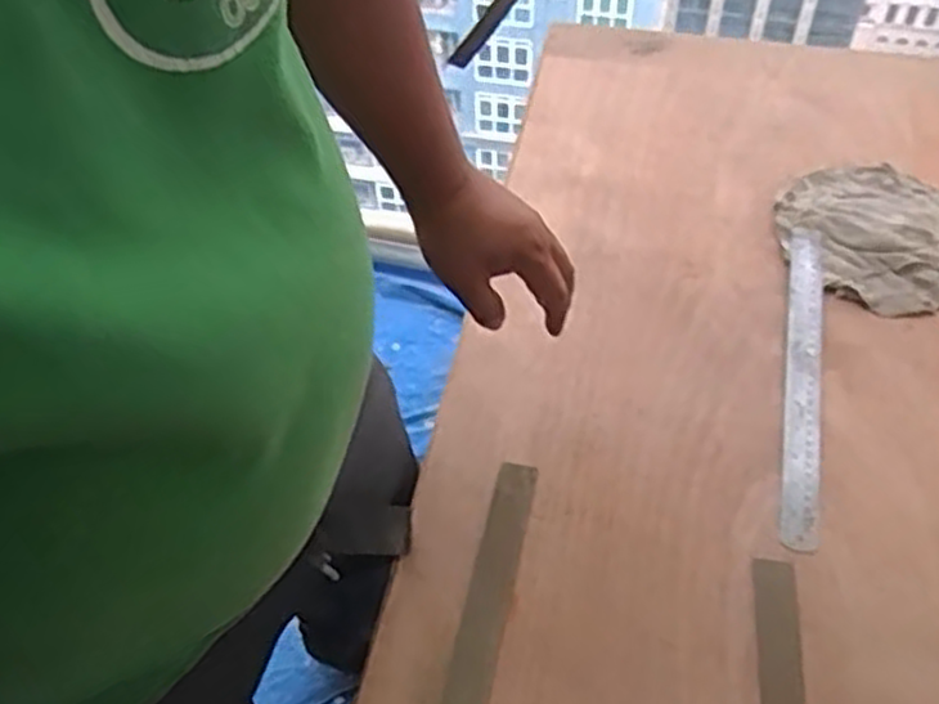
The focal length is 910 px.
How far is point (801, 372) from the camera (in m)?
0.736
